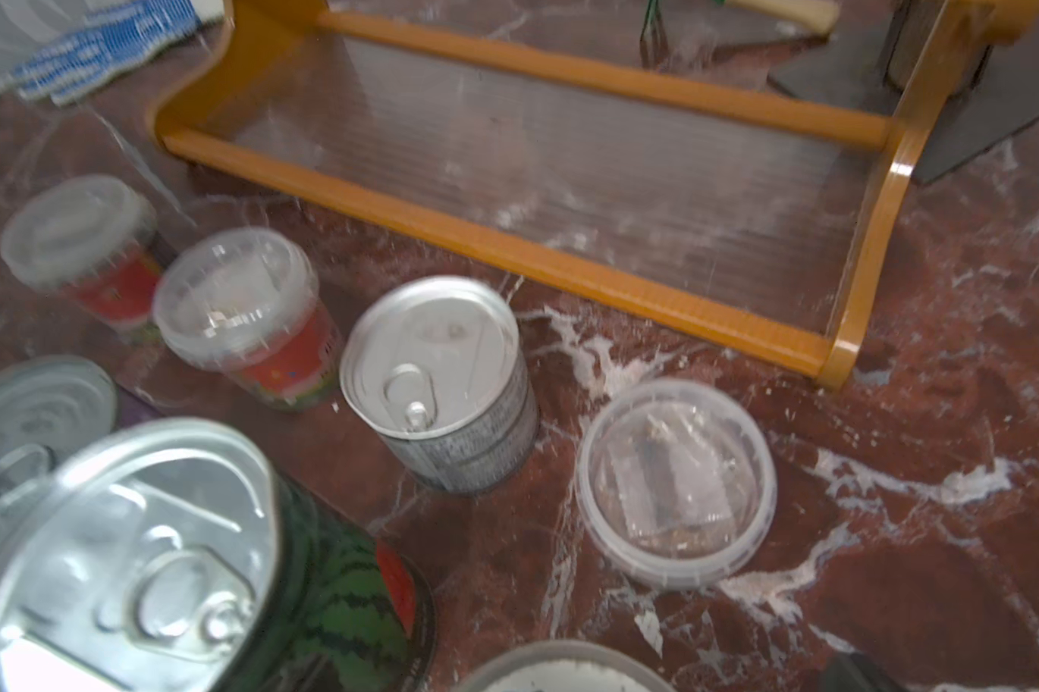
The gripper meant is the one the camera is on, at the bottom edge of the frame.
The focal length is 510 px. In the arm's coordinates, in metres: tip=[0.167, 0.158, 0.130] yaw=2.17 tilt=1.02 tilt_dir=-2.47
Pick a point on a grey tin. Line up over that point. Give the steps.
Grey tin: pixel (434, 364)
Spot straight below the gripper: (599, 687)
Gap right in the image ≈ -0.072 m
Gap up in the image ≈ 0.112 m
Image right, in the arm's axes = (cos(yaw), sin(yaw)) = (cos(2.17), sin(2.17)) = (-0.564, 0.826)
Image up, in the arm's axes = (-sin(yaw), cos(yaw)) = (-0.826, -0.564)
Move = gap right × image right + gap up × image up = -0.072 × (-0.564, 0.826) + 0.112 × (-0.826, -0.564) = (-0.052, -0.123) m
New position = tip + move = (0.167, 0.158) + (-0.052, -0.123) = (0.115, 0.035) m
Distance to move = √((-0.052)² + (-0.123)²) = 0.134 m
Lined up before the move (within 0.02 m)? 0.134 ≥ 0.02, so no
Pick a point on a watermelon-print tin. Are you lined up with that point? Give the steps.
Watermelon-print tin: pixel (127, 615)
Spot straight below the gripper: (599, 687)
Gap right in the image ≈ -0.106 m
Gap up in the image ≈ 0.011 m
Image right, in the arm's axes = (cos(yaw), sin(yaw)) = (cos(2.17), sin(2.17)) = (-0.564, 0.826)
Image up, in the arm's axes = (-sin(yaw), cos(yaw)) = (-0.826, -0.564)
Move = gap right × image right + gap up × image up = -0.106 × (-0.564, 0.826) + 0.011 × (-0.826, -0.564) = (0.051, -0.094) m
New position = tip + move = (0.167, 0.158) + (0.051, -0.094) = (0.218, 0.064) m
Distance to move = √(0.051² + (-0.094)²) = 0.107 m
Lined up (within 0.02 m)? 0.107 ≥ 0.02, so no
